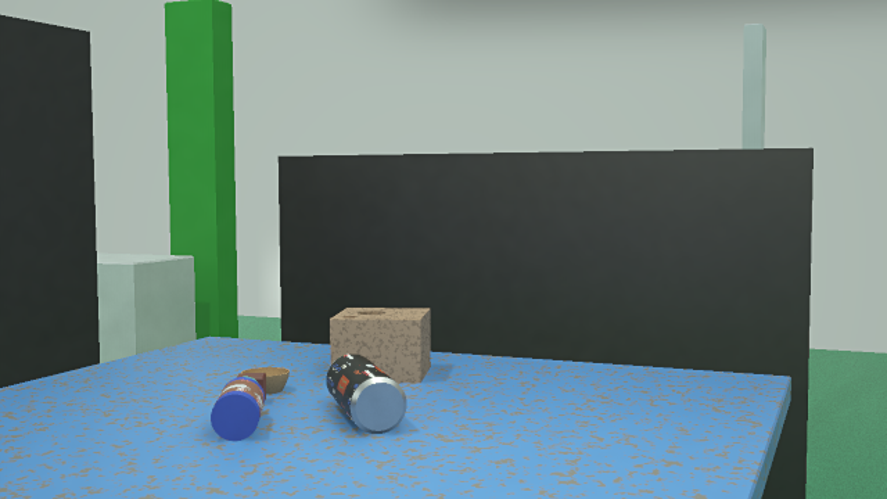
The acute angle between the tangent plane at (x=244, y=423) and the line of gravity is 0°.
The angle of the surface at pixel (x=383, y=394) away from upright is 0°.
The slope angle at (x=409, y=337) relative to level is 90°.
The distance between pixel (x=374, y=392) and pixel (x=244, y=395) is 11.6 centimeters.
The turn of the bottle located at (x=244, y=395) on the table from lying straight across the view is 84°.
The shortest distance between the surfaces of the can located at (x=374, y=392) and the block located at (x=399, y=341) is 9.8 centimeters.
